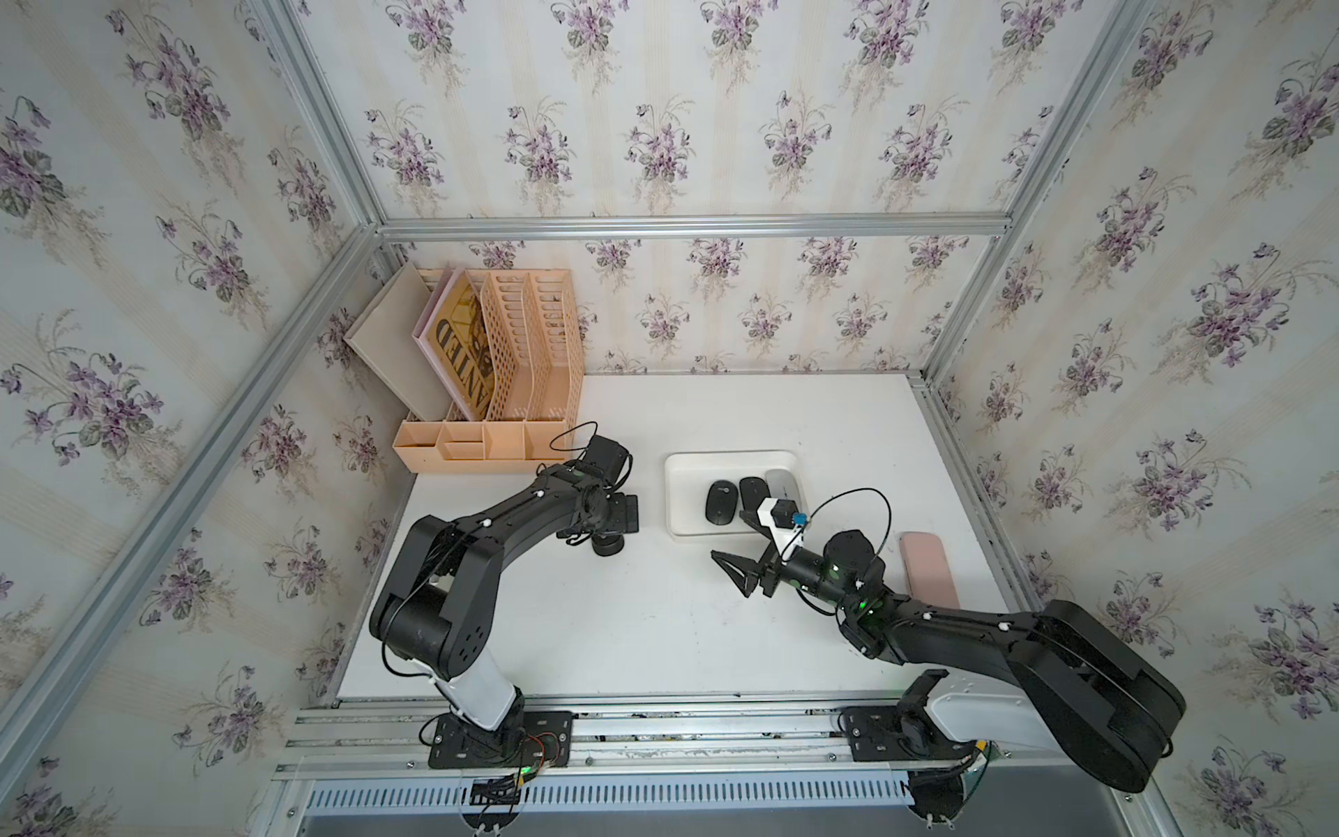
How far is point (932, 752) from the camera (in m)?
0.660
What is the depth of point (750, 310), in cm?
115.3
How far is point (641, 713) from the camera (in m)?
0.777
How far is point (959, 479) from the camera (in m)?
1.070
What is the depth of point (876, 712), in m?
0.762
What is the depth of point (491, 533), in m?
0.503
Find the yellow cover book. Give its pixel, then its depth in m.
(456, 337), 0.966 m
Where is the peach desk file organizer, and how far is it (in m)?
(484, 369), 1.066 m
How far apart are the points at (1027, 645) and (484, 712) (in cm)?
57.3
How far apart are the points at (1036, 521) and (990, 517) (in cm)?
9.8
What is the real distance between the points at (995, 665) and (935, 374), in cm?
89.3
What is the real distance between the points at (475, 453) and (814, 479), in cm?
69.1
